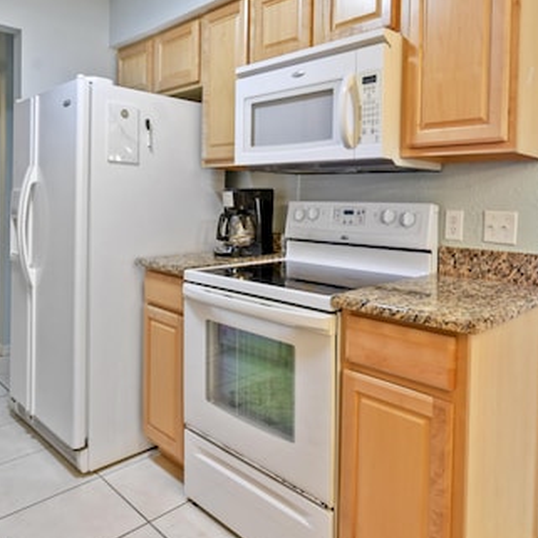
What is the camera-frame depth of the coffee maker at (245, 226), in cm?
238.1
